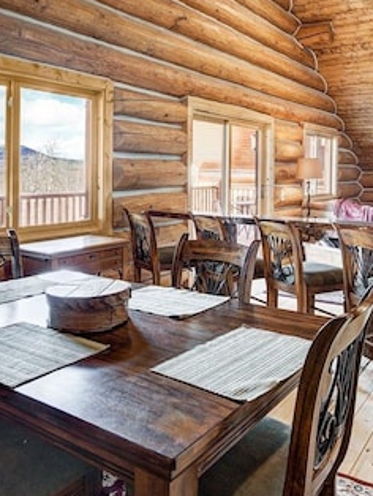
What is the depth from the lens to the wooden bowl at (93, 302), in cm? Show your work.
Opposite edges: (46, 304), (131, 295)
Physical size across the view ≈ 25.8 cm
Size in the image = √((131 − 46)² + (304 − 295)²) = 85 px
Focal length ≈ 480 px
Depth = focal length × physical size / size in the image = 480 × 25.8 / 85 = 145.7 cm
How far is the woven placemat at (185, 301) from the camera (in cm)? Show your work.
Opposite edges: (131, 291), (221, 304)
Physical size across the view ≈ 34.0 cm
Size in the image = √((221 − 131)² + (304 − 291)²) = 91 px
Depth = focal length × physical size / size in the image = 480 × 34.0 / 91 = 179.3 cm
